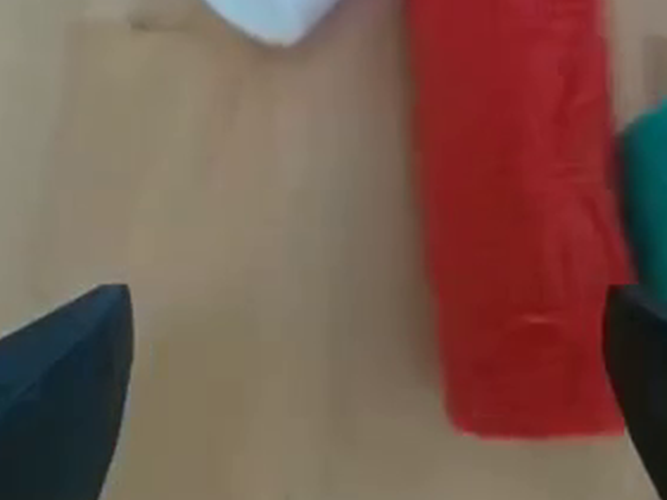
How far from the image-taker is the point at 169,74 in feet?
0.53

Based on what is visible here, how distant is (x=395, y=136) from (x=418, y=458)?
0.07 meters

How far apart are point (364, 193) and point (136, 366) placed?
0.06 metres

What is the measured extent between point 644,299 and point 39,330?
7.5 centimetres

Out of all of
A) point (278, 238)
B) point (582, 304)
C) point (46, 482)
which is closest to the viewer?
point (46, 482)

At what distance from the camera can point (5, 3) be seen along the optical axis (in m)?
0.16

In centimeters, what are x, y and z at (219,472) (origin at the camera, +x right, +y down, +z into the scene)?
(-2.2, 4.3, 15.4)

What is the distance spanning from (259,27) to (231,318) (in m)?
0.06

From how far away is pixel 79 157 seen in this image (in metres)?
0.16

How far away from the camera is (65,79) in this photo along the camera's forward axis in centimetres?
15.9

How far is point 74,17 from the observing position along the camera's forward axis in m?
0.16

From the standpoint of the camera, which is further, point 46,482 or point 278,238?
point 278,238

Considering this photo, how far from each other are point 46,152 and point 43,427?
0.302 feet

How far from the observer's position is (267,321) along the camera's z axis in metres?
0.16

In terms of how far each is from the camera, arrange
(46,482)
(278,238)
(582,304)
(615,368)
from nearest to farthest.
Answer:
1. (46,482)
2. (615,368)
3. (582,304)
4. (278,238)

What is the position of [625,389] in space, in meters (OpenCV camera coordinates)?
(0.038, 0.018, 0.104)

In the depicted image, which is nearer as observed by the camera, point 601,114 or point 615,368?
point 615,368

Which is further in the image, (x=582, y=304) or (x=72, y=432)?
(x=582, y=304)

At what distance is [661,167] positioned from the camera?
14.3cm

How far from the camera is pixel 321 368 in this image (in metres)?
0.16

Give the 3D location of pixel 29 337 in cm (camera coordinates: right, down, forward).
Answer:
(-3.4, 1.0, 8.6)

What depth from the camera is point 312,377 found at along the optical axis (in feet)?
0.52

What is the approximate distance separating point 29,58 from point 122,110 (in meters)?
0.02
